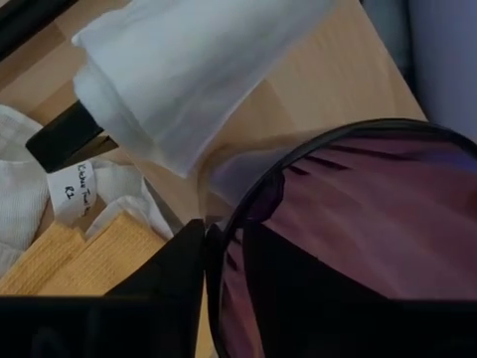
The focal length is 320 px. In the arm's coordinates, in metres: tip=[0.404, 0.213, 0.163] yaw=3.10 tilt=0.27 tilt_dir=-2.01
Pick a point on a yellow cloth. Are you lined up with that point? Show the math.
Yellow cloth: pixel (68, 267)
Going straight down, the gripper lands at: (195, 192)
Offset right in the picture ≈ -0.088 m
Offset up in the picture ≈ -0.048 m
Picture right, in the arm's axes = (cos(yaw), sin(yaw)) = (cos(3.10), sin(3.10)) = (-0.999, 0.042)
Picture up, in the arm's axes = (-sin(yaw), cos(yaw)) = (-0.042, -0.999)
Move = offset right × picture right + offset up × picture up = -0.088 × (-0.999, 0.042) + (-0.048) × (-0.042, -0.999) = (0.090, 0.044) m
New position = tip + move = (0.404, 0.213) + (0.090, 0.044) = (0.494, 0.257) m
Length of the move = √(0.090² + 0.044²) = 0.100 m
Lined up (within 0.02 m)? 0.100 ≥ 0.02, so no
